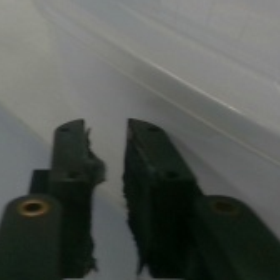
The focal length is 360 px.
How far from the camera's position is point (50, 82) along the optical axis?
16.6 cm

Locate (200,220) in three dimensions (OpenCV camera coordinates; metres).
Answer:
(0.011, 0.015, 0.071)

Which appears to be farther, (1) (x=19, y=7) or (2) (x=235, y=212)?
(1) (x=19, y=7)

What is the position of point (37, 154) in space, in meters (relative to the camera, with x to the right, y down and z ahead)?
(-0.047, 0.007, 0.163)

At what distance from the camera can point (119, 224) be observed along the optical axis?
0.486 ft

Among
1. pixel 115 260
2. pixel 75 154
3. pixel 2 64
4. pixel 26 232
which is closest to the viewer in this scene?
pixel 26 232

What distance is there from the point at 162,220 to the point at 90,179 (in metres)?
0.018

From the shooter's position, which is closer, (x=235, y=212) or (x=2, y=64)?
(x=235, y=212)

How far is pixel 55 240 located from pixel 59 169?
0.022m

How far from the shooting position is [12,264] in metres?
0.054

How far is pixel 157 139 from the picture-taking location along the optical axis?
94 mm

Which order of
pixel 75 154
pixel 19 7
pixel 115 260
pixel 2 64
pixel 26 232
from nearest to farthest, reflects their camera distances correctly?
pixel 26 232, pixel 75 154, pixel 115 260, pixel 2 64, pixel 19 7

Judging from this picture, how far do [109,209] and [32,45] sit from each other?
0.305 ft

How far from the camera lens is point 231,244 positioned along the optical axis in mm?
65

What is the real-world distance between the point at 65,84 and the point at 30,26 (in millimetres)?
49

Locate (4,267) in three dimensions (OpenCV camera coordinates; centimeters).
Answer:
(-2.1, 2.0, 5.3)

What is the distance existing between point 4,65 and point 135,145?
11.0 cm

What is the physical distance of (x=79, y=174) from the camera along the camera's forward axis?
7.8 centimetres

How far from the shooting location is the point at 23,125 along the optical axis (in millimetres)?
156

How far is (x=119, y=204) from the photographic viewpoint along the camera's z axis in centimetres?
14.8

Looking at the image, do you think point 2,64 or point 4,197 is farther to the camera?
point 2,64

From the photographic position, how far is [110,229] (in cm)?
14.7
